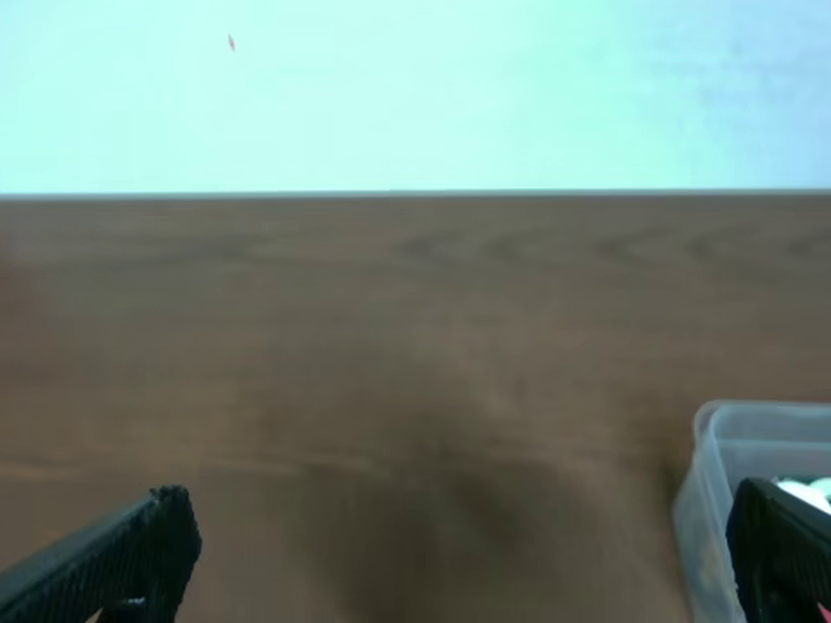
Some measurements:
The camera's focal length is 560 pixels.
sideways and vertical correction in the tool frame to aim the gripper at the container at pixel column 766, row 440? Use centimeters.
right by 19.0 centimeters and down by 14.4 centimeters

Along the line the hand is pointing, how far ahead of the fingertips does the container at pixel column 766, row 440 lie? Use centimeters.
about 19.7 centimeters

